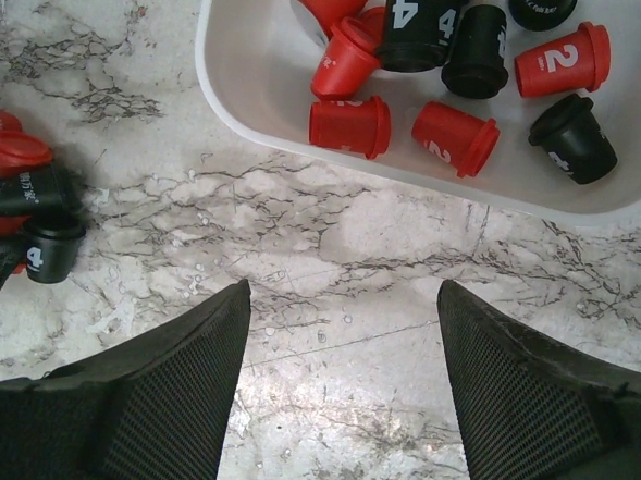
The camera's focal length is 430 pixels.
**Point to the white storage basket, then give the depth in inches.**
(234, 77), 9.6 inches

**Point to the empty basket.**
I don't see the empty basket anywhere in the frame.

